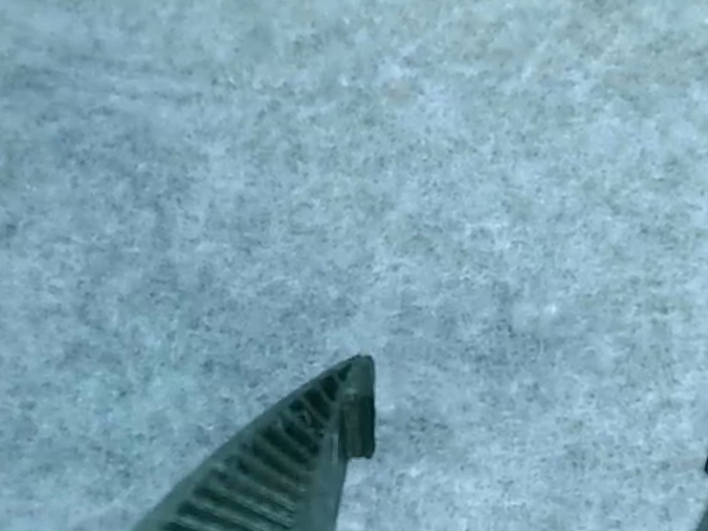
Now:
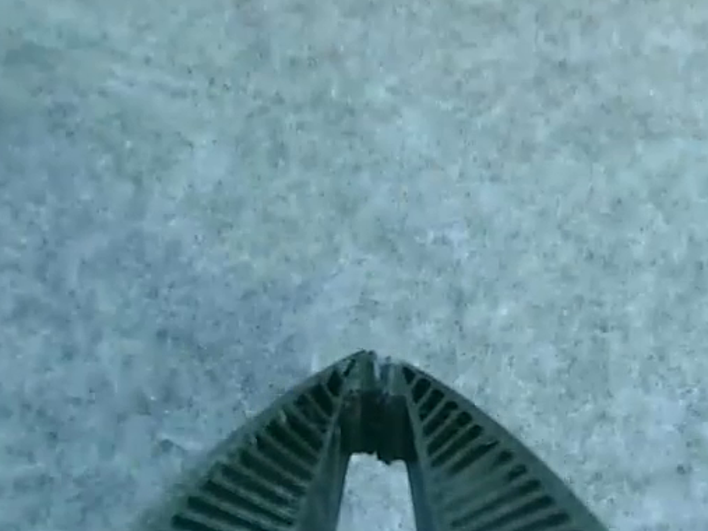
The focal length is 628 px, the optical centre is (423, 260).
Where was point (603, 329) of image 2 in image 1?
[664, 311]
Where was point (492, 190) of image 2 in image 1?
[530, 168]
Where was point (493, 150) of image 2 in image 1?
[527, 119]
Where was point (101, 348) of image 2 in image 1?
[153, 384]
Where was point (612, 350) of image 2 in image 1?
[674, 332]
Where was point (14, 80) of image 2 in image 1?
[16, 110]
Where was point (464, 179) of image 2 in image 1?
[498, 159]
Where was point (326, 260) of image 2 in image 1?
[361, 269]
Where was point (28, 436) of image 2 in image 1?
[103, 476]
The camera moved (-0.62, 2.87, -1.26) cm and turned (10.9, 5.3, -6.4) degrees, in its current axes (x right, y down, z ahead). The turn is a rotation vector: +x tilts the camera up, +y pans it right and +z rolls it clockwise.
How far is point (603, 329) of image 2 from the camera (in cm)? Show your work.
Same point in image 1: (664, 311)
Lens distortion: small
Without the rotation = (664, 311) rotated by (-10.9, -5.3, 6.4) degrees = (593, 455)
Disparity in y = 455 - 329 = 126 px
Pixels from centre = 455 - 260 = 195 px
Depth = (focal length * move down - pixels from centre * move ahead) / disparity = (628 * 2.87 - 195 * (-1.26)) / 126 = (1802.36 - (-245.7)) / 126 = 2048.06 / 126 = 16.3 cm
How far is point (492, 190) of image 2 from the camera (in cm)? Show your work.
Same point in image 1: (530, 168)
Lens distortion: small
Without the rotation = (530, 168) rotated by (-10.9, -5.3, 6.4) degrees = (473, 297)
Disparity in y = 297 - 190 = 107 px
Pixels from centre = 297 - 260 = 37 px
Depth = (focal length * move down - pixels from centre * move ahead) / disparity = (628 * 2.87 - 37 * (-1.26)) / 107 = (1802.36 - (-46.62)) / 107 = 1848.98 / 107 = 17.3 cm
